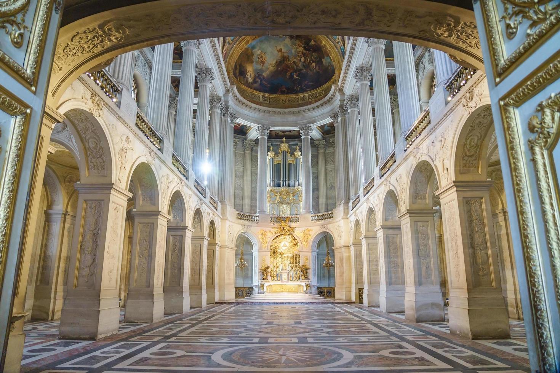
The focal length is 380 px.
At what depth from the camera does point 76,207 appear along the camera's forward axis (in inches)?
568

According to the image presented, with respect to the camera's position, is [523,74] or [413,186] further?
[413,186]

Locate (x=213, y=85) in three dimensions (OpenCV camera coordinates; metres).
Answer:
(-4.24, -6.47, 24.11)

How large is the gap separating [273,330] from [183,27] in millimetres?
7186

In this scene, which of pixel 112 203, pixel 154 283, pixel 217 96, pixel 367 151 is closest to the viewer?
pixel 112 203

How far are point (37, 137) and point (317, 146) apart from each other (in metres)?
29.8

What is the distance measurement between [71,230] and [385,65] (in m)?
15.3

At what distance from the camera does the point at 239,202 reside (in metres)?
31.4

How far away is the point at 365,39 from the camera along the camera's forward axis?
1942 cm

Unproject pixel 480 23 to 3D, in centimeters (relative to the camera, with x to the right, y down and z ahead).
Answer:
(198, -161, 373)

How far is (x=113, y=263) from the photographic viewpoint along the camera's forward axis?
9.27 meters

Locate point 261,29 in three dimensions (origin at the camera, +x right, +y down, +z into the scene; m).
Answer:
(-0.29, -2.50, 6.01)

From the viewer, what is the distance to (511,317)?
12.6 metres

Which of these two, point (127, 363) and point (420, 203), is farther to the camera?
point (420, 203)

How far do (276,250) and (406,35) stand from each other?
2241cm

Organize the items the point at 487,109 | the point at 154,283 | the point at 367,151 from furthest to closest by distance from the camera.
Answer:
the point at 367,151 > the point at 154,283 > the point at 487,109

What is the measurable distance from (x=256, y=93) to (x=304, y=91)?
12.3 ft

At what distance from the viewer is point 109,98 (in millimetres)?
8938

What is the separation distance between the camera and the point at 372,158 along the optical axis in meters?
19.7

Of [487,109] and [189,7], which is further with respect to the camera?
[487,109]

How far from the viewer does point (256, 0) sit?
5297mm

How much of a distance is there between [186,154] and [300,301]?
10590 mm

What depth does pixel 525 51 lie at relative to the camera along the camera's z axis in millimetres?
2973
